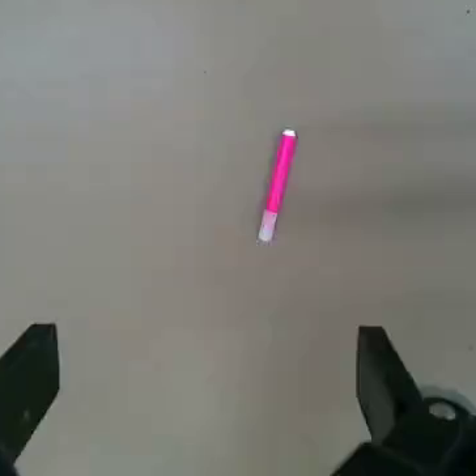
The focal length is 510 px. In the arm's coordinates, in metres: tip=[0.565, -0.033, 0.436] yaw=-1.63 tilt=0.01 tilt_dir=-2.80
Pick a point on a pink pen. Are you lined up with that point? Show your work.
Pink pen: pixel (285, 149)
Spot straight below the gripper: (234, 160)
Offset right in the image: about 0.057 m
Offset up in the image: about 0.014 m
Image right, in the arm's axes = (cos(yaw), sin(yaw)) = (cos(-1.63), sin(-1.63)) = (-0.059, -0.998)
Image up, in the arm's axes = (-sin(yaw), cos(yaw)) = (0.998, -0.059)
Move = offset right * image right + offset up * image up = 0.057 * (-0.059, -0.998) + 0.014 * (0.998, -0.059) = (0.011, -0.058) m
New position = tip + move = (0.565, -0.033) + (0.011, -0.058) = (0.576, -0.091) m
Distance to move = sqrt(0.011^2 + (-0.058)^2) = 0.059 m
Lined up (within 0.02 m)? 0.059 >= 0.02, so no
